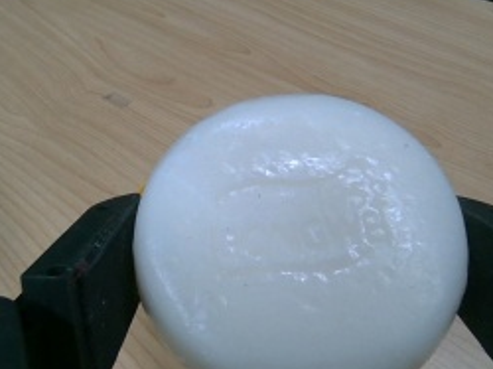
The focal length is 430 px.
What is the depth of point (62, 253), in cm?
7.2
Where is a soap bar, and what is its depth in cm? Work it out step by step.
Pixel: (300, 249)
Opposite edges: (135, 253), (466, 253)
Size in the image = 466 - 135 = 331 px
Physical size ~ 6.2 cm
Depth = focal length * physical size / size in the image = 430 * 6.2 / 331 = 8.1 cm
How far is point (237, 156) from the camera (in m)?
0.08
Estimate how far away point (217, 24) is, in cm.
36.4
